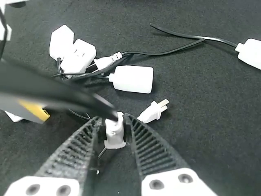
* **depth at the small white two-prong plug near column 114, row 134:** 4.7 inches
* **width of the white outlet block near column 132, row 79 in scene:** 1.3 inches
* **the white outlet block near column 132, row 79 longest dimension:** 2.2 inches
